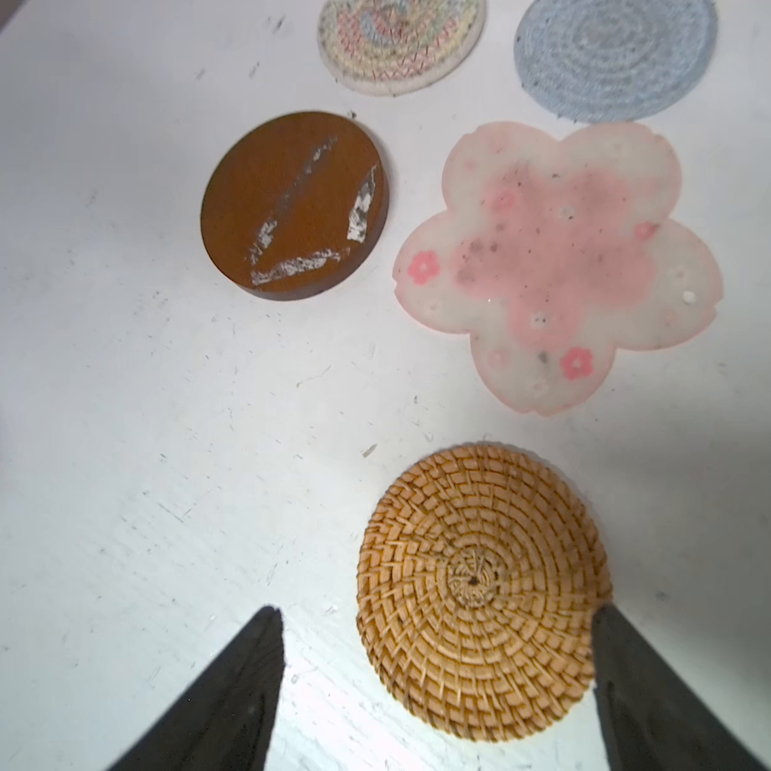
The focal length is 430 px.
The translucent pink flower coaster at (553, 266) less wide than 11 in?
a) No b) Yes
b)
Please estimate how far the wicker coaster at (485, 582) lies from the translucent pink flower coaster at (553, 266).
a) 3 in b) 6 in
b)
